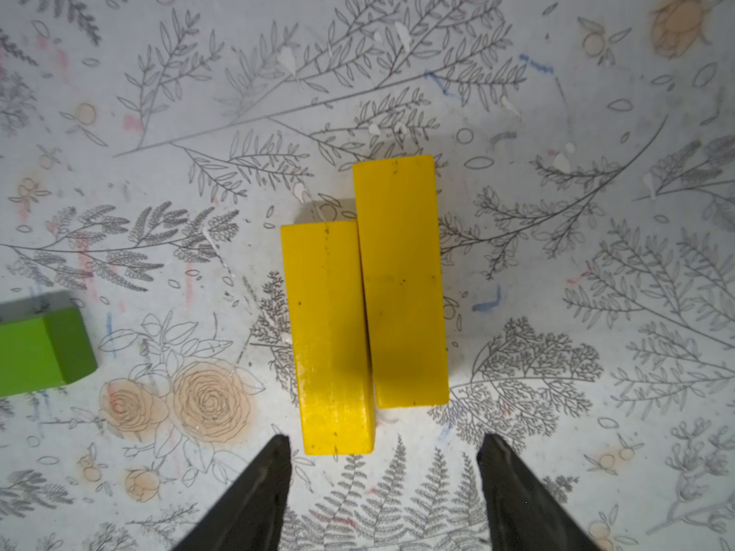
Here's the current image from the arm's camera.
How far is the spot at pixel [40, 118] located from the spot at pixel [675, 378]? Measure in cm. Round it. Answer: 29
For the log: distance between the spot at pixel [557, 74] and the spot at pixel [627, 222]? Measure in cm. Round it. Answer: 6
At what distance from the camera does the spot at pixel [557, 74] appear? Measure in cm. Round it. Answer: 11
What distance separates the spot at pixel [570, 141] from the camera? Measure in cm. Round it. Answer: 12
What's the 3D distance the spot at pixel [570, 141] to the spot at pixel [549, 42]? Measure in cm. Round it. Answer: 4
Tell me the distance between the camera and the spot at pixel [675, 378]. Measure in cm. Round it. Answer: 12
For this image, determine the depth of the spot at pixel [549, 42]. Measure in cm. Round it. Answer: 11
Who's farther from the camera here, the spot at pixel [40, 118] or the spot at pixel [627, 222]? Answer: spot at pixel [40, 118]
